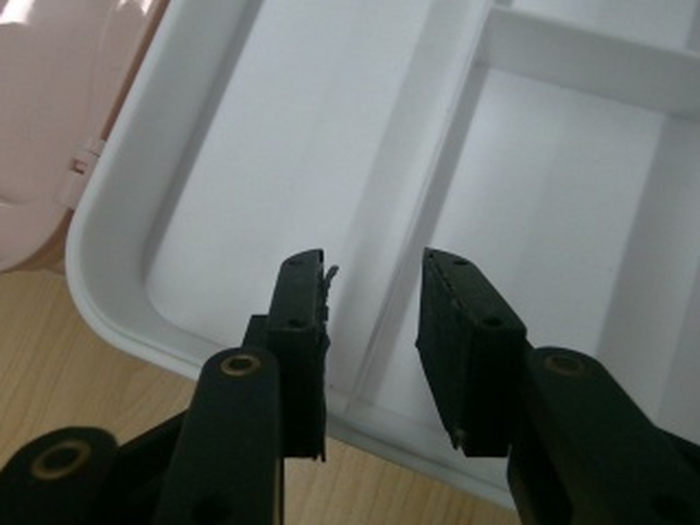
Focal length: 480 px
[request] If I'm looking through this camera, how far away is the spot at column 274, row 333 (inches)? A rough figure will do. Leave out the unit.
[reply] 3
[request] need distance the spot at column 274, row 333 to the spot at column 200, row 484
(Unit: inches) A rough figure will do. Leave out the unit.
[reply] 1
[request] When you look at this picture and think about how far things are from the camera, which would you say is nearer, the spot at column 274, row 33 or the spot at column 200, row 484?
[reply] spot at column 200, row 484
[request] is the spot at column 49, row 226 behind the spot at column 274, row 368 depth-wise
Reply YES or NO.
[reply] YES
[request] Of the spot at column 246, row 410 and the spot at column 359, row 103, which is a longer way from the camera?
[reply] spot at column 359, row 103
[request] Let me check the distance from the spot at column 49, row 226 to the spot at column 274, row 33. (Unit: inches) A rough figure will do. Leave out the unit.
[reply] 4
